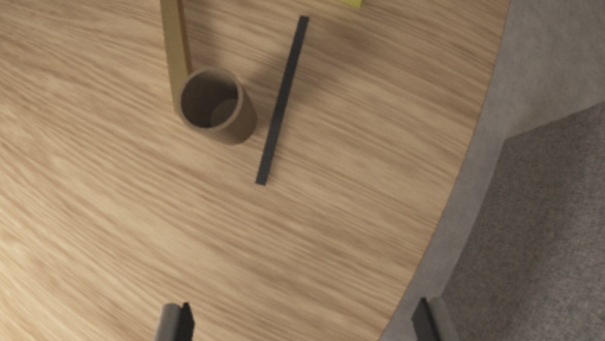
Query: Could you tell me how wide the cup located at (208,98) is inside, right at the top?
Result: 45 mm.
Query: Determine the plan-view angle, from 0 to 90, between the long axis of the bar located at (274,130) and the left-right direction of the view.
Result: 76 degrees.
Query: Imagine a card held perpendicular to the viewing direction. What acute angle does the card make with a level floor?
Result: 6 degrees.
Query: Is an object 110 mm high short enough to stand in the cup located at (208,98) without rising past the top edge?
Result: No.
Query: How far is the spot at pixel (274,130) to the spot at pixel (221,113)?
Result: 53 mm.
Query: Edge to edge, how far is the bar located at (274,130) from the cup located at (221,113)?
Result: 13 mm.
